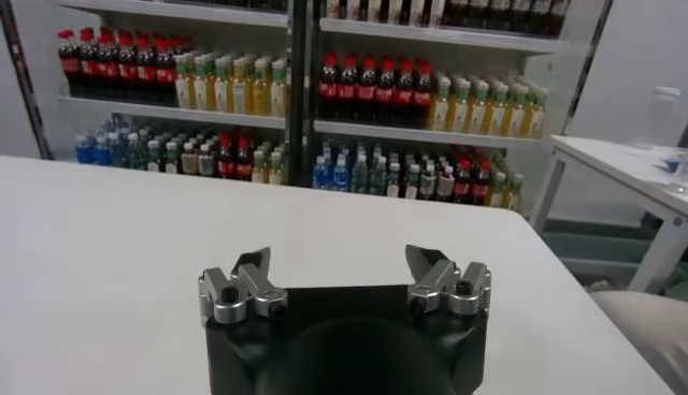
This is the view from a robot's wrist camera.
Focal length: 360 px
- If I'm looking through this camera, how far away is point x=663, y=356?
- Estimated at 538 millimeters.
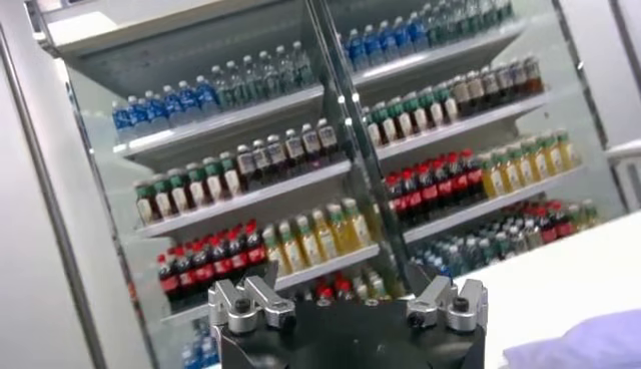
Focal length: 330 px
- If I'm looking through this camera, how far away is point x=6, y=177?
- Estimated at 1807 millimeters.
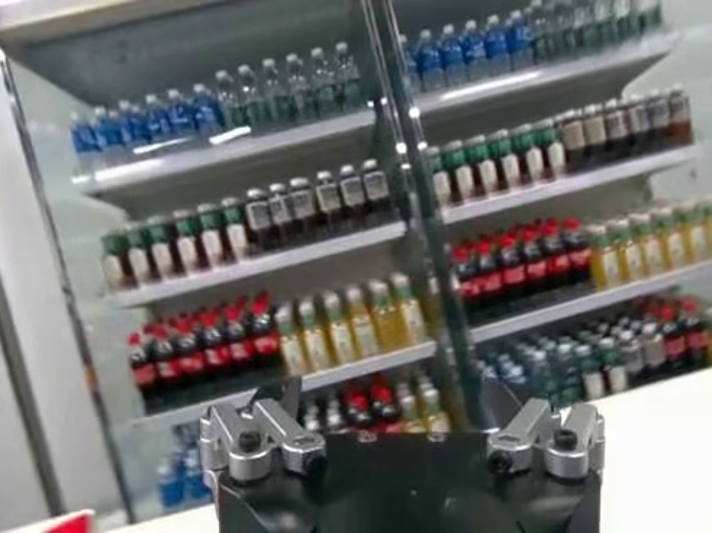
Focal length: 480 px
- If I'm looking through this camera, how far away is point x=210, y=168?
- Estimated at 1430 millimeters.
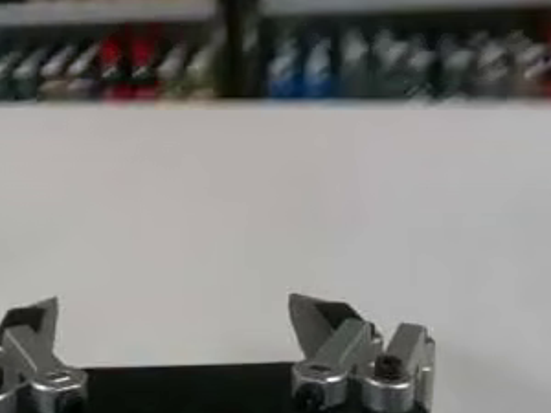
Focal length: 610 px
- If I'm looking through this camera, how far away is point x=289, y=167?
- Estimated at 469 millimeters.
